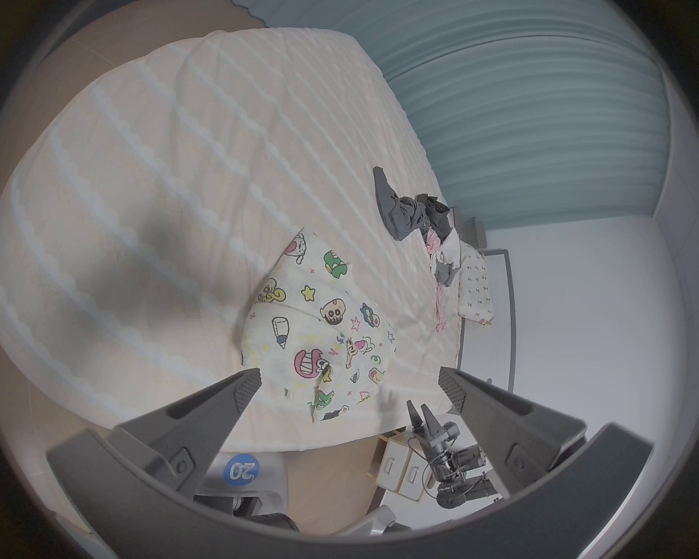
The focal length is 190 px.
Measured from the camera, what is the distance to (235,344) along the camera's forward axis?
0.651 feet

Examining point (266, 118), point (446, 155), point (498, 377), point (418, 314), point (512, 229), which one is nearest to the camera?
point (266, 118)

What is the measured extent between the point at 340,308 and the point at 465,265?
1463 mm

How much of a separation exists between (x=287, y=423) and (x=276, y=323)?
17.0 centimetres

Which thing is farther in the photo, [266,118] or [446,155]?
[446,155]

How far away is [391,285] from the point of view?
502mm

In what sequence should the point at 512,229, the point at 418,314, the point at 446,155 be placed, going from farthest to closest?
the point at 512,229 > the point at 446,155 > the point at 418,314

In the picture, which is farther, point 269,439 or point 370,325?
point 370,325

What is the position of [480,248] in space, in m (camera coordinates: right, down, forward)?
(1.329, -0.315, 1.647)

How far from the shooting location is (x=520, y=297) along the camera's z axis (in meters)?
1.232

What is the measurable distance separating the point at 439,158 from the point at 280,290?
164.6cm

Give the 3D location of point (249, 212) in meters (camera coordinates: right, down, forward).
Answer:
(-0.130, -0.089, 0.225)

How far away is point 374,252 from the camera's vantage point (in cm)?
44.8

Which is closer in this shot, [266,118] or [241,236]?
[241,236]

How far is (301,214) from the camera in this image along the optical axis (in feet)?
0.958

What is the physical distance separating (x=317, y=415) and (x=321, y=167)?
439 millimetres

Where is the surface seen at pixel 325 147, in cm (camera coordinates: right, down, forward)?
(-4.7, -27.2, 34.0)

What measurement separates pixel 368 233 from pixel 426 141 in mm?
1310

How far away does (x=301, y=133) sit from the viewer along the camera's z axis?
293 millimetres

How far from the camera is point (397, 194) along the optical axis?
577mm

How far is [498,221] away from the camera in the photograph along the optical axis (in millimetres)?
1592

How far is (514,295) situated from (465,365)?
0.725 m

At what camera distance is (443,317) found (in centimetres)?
85.4
